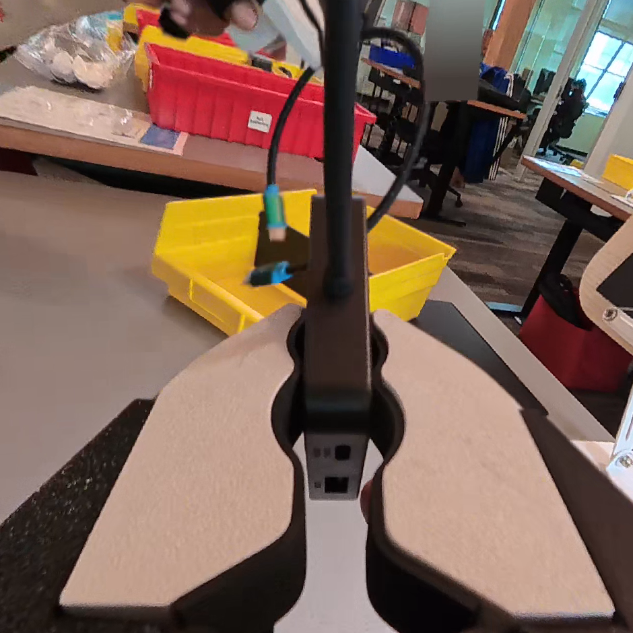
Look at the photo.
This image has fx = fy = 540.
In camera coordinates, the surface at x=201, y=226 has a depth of 62 centimeters.
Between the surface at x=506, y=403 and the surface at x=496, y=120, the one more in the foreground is the surface at x=506, y=403.
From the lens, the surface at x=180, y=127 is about 101 centimeters away.
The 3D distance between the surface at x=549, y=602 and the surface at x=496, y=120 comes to 414 centimeters.
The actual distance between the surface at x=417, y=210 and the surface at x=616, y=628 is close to 100 centimeters.
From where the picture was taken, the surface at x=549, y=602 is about 6 centimeters away.
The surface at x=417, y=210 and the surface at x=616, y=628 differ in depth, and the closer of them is the surface at x=616, y=628.
